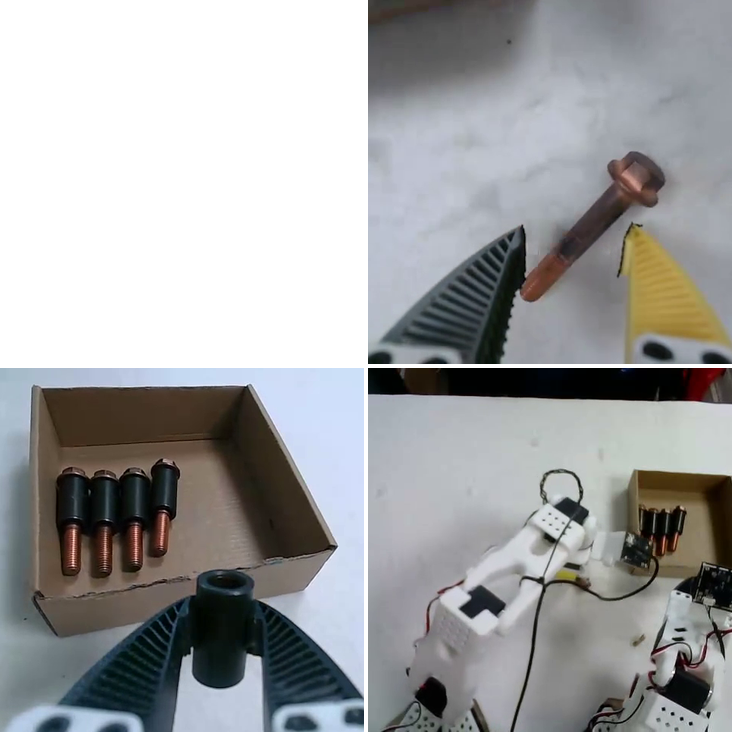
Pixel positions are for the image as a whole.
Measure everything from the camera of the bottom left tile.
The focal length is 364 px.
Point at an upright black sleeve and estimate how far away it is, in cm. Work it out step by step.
Position in the image: (222, 635)
Endpoints: (224, 570), (224, 687)
Size in pixels = 687 − 570 = 117 px
Actual size ≈ 4.2 cm
Depth = focal length × actual size / size in pixels = 364 × 4.2 / 117 = 13.1 cm
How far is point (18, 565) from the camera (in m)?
0.214
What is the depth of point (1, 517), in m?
0.231
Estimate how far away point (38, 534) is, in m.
0.170
